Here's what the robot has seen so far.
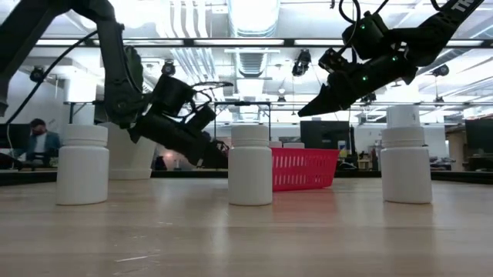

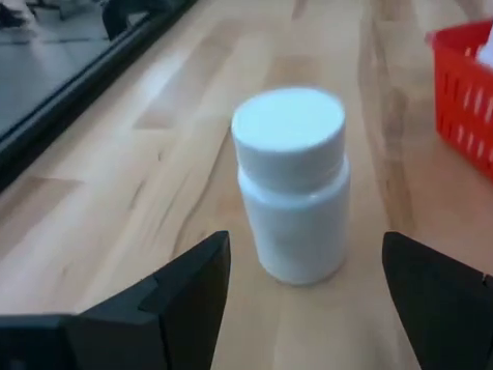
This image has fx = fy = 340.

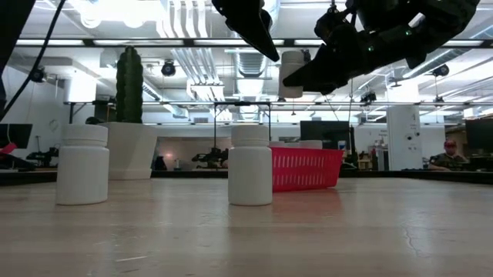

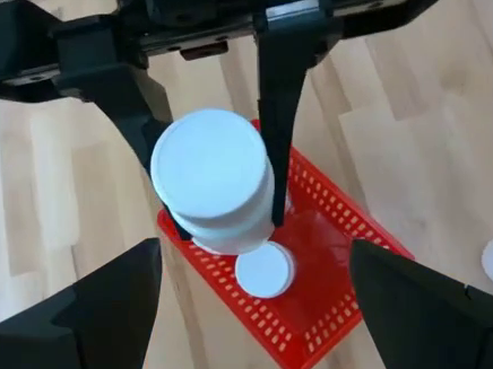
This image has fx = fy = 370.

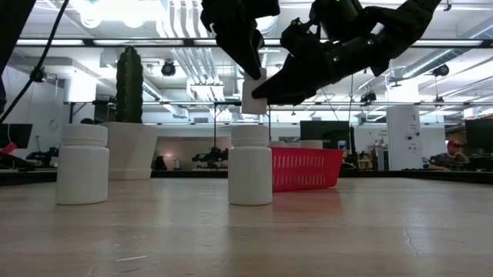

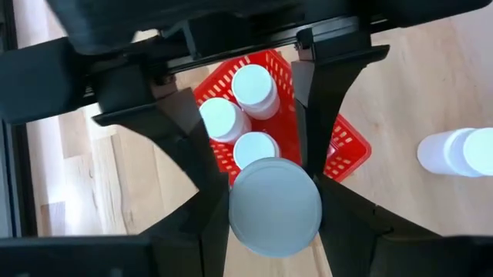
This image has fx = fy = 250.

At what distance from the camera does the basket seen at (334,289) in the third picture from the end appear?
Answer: That's 29.5 cm.
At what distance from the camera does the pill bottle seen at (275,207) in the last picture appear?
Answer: 9.2 cm, roughly.
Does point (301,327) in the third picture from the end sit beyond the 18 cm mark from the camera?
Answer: yes
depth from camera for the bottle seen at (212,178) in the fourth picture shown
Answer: It's about 10.6 cm away.
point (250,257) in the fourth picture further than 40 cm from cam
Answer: no
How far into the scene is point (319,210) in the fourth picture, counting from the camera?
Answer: Close to 30.9 cm.
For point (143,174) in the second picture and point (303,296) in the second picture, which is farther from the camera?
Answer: Point (143,174) in the second picture.
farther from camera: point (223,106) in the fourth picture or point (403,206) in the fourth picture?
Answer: Point (223,106) in the fourth picture, by depth.
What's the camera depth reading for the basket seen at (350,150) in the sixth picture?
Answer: Looks like 23.0 cm.
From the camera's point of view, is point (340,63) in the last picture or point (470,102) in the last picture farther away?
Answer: Looks like point (470,102) in the last picture.
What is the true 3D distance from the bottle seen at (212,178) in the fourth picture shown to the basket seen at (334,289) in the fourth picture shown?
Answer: My estimate is 22.2 cm.
